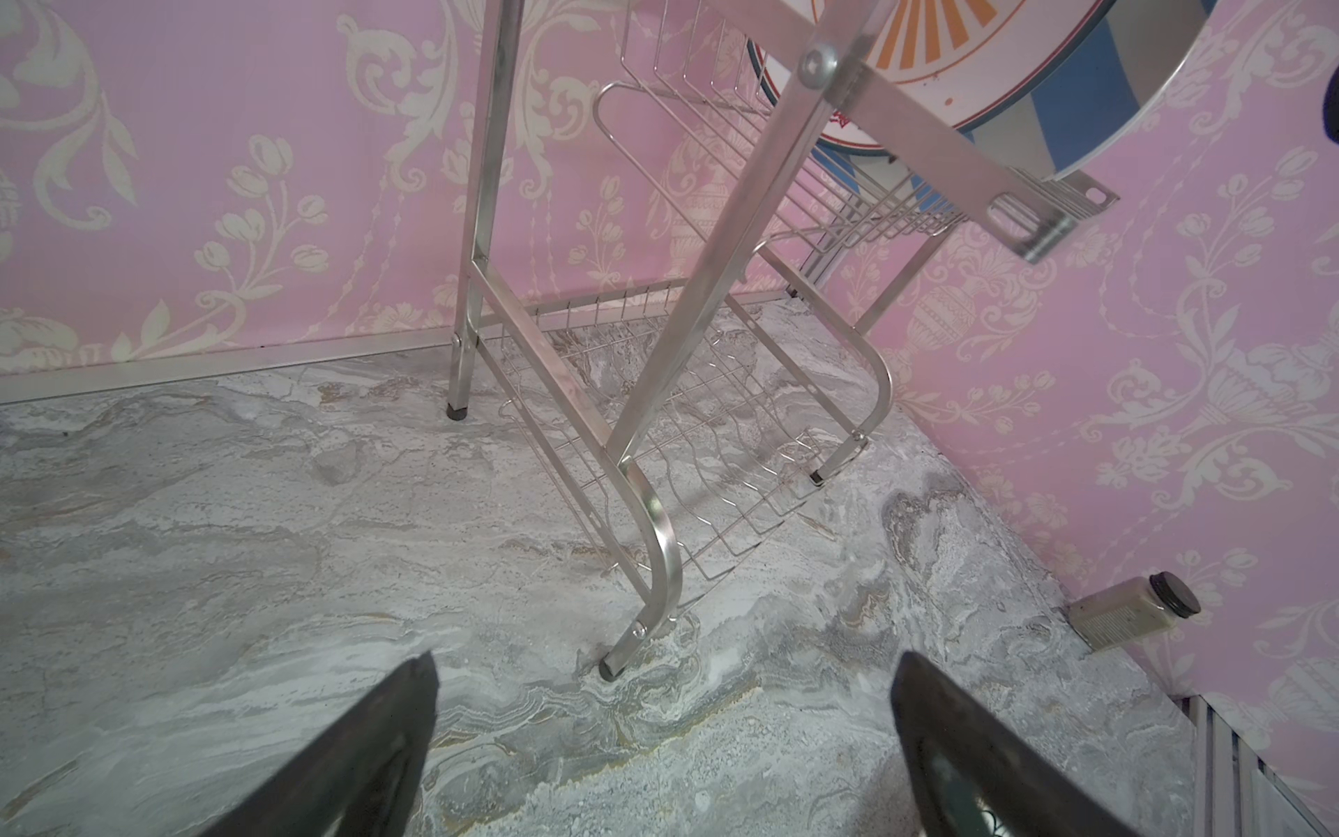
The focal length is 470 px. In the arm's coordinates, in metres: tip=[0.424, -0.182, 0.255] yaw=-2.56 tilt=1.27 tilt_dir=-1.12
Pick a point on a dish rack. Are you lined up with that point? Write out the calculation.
Dish rack: at (653, 388)
Going straight down, the gripper lands at: (483, 824)
Offset right in the image ≈ 0.013 m
Offset up in the image ≈ 0.121 m
Image right, in the arm's axes = (cos(yaw), sin(yaw)) = (cos(-2.56), sin(-2.56)) = (-0.836, -0.549)
Image up, in the arm's axes = (-sin(yaw), cos(yaw)) = (0.549, -0.836)
Move = offset right * image right + offset up * image up = 0.013 * (-0.836, -0.549) + 0.121 * (0.549, -0.836) = (0.056, -0.108) m
Target = tip + move = (0.424, -0.182) + (0.056, -0.108) = (0.480, -0.290) m
Length of the move = sqrt(0.056^2 + (-0.108)^2) = 0.122 m
Lined up (within 0.02 m)? 0.122 >= 0.02, so no
